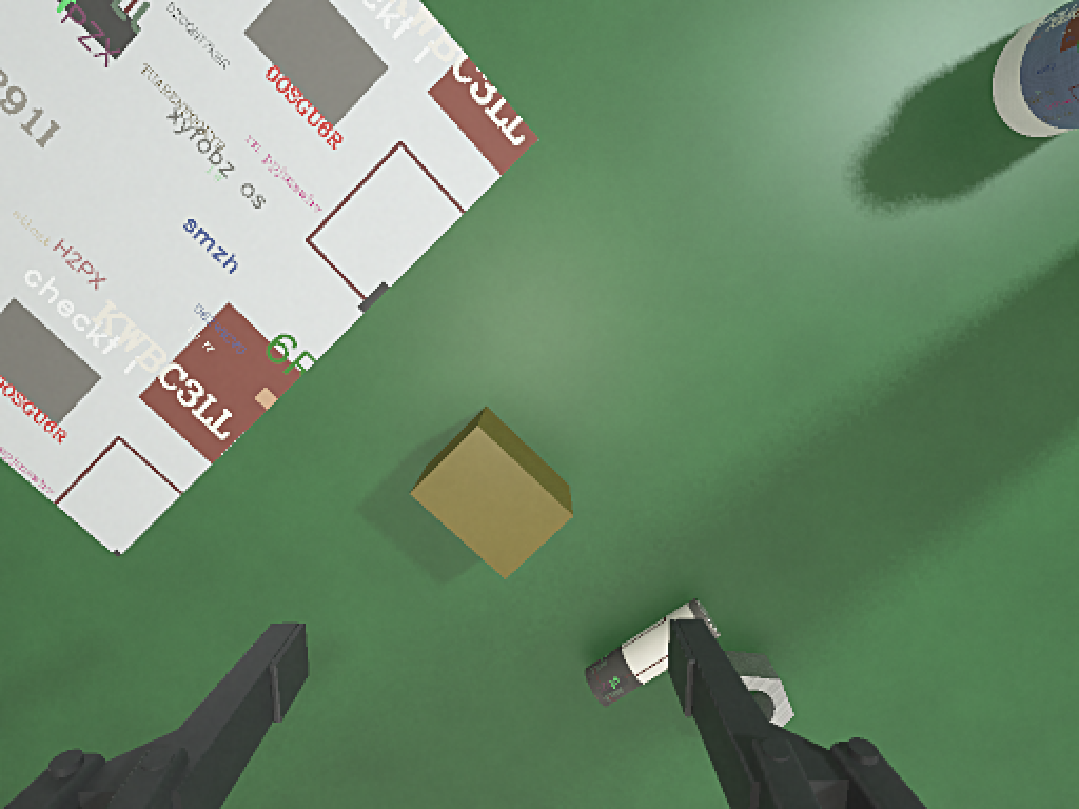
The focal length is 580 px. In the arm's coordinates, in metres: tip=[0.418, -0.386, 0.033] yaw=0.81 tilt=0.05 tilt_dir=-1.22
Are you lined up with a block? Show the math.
Block: pixel (494, 494)
Going straight down, the gripper lands at: (511, 488)
Gap right in the picture ~ -0.007 m
Gap up in the picture ~ -0.003 m
Picture right, in the arm's axes = (cos(yaw), sin(yaw)) = (cos(0.81), sin(0.81)) = (0.689, 0.724)
Picture up, in the arm's axes = (-sin(yaw), cos(yaw)) = (-0.724, 0.689)
Move = gap right * picture right + gap up * picture up = -0.007 * (0.689, 0.724) + (-0.003) * (-0.724, 0.689) = (-0.003, -0.007) m
Goal = tip + move = (0.418, -0.386) + (-0.003, -0.007) = (0.415, -0.393) m
Distance to move = sqrt((-0.003)**2 + (-0.007)**2) = 0.008 m
Lined up (within 0.02 m)? 0.008 < 0.02, so yes
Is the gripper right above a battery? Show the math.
Battery: pixel (639, 656)
Going straight down, the gripper lands at: (511, 488)
Gap right in the picture ~ 0.063 m
Gap up in the picture ~ -0.097 m
Picture right, in the arm's axes = (cos(yaw), sin(yaw)) = (cos(0.81), sin(0.81)) = (0.689, 0.724)
Picture up, in the arm's axes = (-sin(yaw), cos(yaw)) = (-0.724, 0.689)
Move = gap right * picture right + gap up * picture up = 0.063 * (0.689, 0.724) + (-0.097) * (-0.724, 0.689) = (0.114, -0.021) m
Goal = tip + move = (0.418, -0.386) + (0.114, -0.021) = (0.532, -0.407) m
Distance to move = sqrt(0.114**2 + (-0.021)**2) = 0.116 m
Lined up (within 0.02 m)? 0.116 >= 0.02, so no
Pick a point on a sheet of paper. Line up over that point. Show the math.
Sheet of paper: pixel (209, 220)
Going straight down, the gripper lands at: (511, 488)
Gap right in the picture ~ -0.138 m
Gap up in the picture ~ 0.114 m
Picture right, in the arm's axes = (cos(yaw), sin(yaw)) = (cos(0.81), sin(0.81)) = (0.689, 0.724)
Picture up, in the arm's axes = (-sin(yaw), cos(yaw)) = (-0.724, 0.689)
Move = gap right * picture right + gap up * picture up = -0.138 * (0.689, 0.724) + 0.114 * (-0.724, 0.689) = (-0.178, -0.021) m
Goal = tip + move = (0.418, -0.386) + (-0.178, -0.021) = (0.240, -0.407) m
Distance to move = sqrt((-0.178)**2 + (-0.021)**2) = 0.179 m
Lined up already (within 0.02 m)? 0.179 >= 0.02, so no
